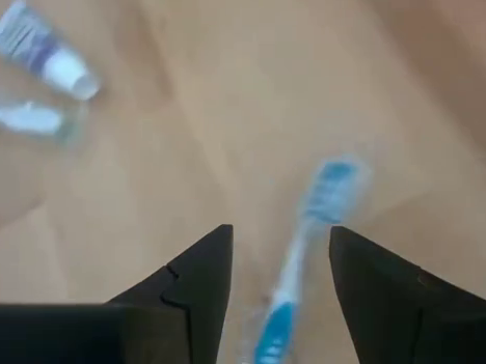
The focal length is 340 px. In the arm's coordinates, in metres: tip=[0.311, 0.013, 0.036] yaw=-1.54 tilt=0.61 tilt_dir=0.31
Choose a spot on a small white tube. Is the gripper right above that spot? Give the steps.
Small white tube: at (24, 39)
Spot straight below the gripper: (299, 244)
Offset right in the picture: about -0.151 m
Offset up in the picture: about 0.115 m
Picture right, in the arm's axes = (cos(yaw), sin(yaw)) = (cos(-1.54), sin(-1.54)) = (0.031, -1.000)
Picture up, in the arm's axes = (-sin(yaw), cos(yaw)) = (1.000, 0.031)
Move = offset right * picture right + offset up * picture up = -0.151 * (0.031, -1.000) + 0.115 * (1.000, 0.031) = (0.110, 0.155) m
Goal = tip + move = (0.311, 0.013) + (0.110, 0.155) = (0.421, 0.168) m
Distance to move = sqrt(0.110^2 + 0.155^2) = 0.190 m
Lined up (within 0.02 m)? 0.190 >= 0.02, so no
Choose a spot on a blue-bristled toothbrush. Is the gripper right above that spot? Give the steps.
Blue-bristled toothbrush: at (340, 178)
Spot straight below the gripper: (299, 244)
Offset right in the picture: about 0.020 m
Offset up in the picture: about 0.029 m
Picture right, in the arm's axes = (cos(yaw), sin(yaw)) = (cos(-1.54), sin(-1.54)) = (0.031, -1.000)
Picture up, in the arm's axes = (-sin(yaw), cos(yaw)) = (1.000, 0.031)
Move = offset right * picture right + offset up * picture up = 0.020 * (0.031, -1.000) + 0.029 * (1.000, 0.031) = (0.030, -0.019) m
Goal = tip + move = (0.311, 0.013) + (0.030, -0.019) = (0.341, -0.006) m
Distance to move = sqrt(0.030^2 + (-0.019)^2) = 0.036 m
Lined up (within 0.02 m)? 0.036 >= 0.02, so no
